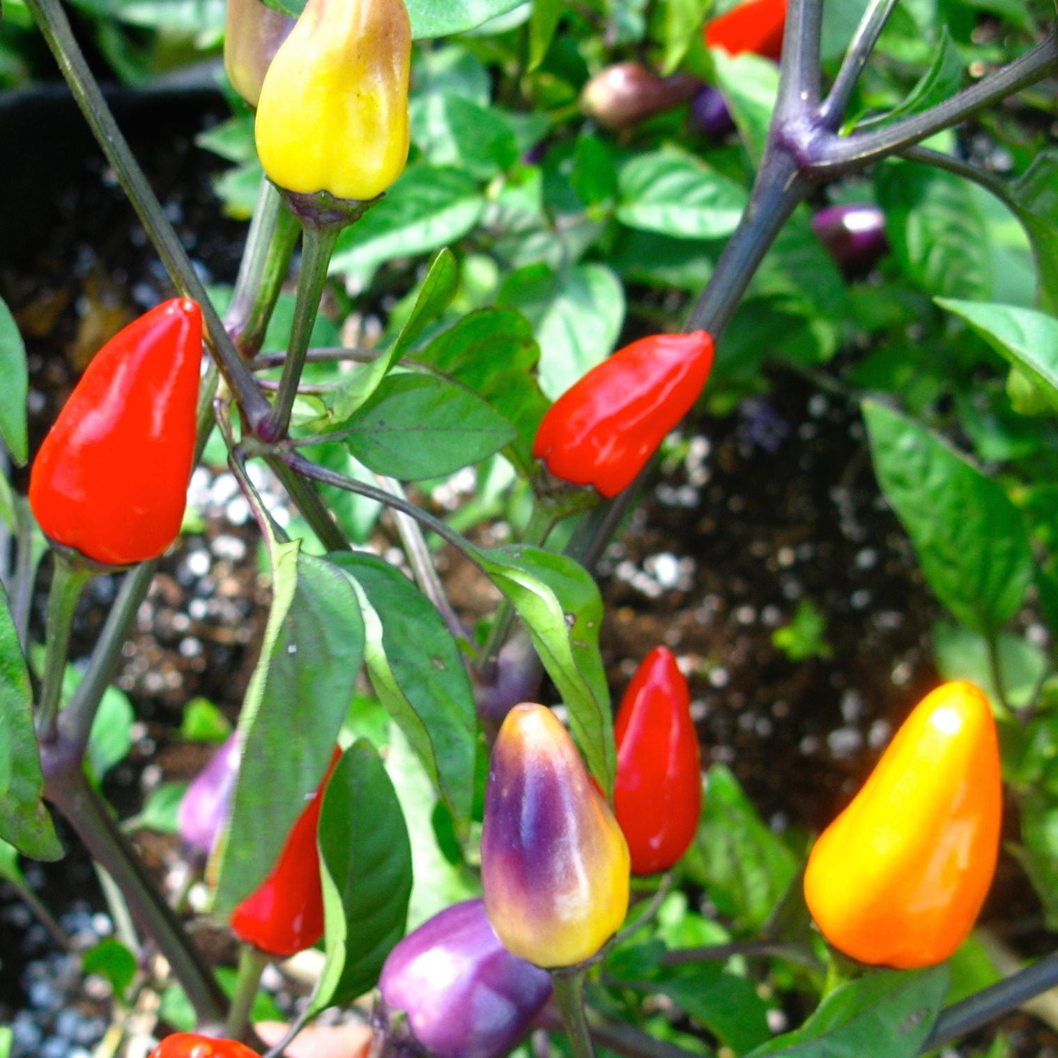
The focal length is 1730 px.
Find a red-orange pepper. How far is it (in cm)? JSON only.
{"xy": [125, 442], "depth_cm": 18.5}
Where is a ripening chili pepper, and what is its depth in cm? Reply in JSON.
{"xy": [914, 839], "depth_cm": 21.0}
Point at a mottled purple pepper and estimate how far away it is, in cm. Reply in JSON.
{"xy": [549, 845], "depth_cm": 19.3}
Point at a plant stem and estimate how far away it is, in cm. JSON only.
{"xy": [302, 327], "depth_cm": 18.2}
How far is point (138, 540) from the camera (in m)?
0.193
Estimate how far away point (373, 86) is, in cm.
17.2
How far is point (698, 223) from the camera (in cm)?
30.0
